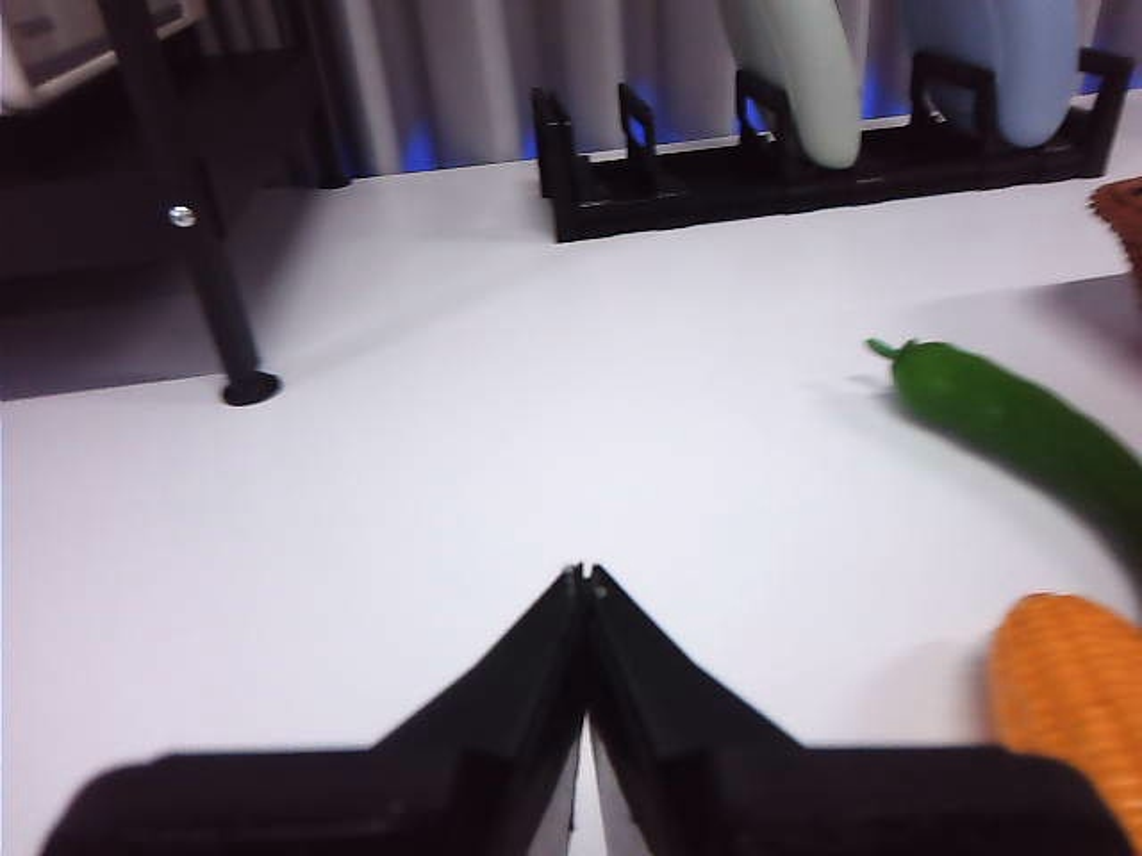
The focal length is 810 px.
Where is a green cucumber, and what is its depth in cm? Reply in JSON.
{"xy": [1026, 430], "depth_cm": 30.1}
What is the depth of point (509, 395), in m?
0.39
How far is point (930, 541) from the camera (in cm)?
28.6
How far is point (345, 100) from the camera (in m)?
0.69
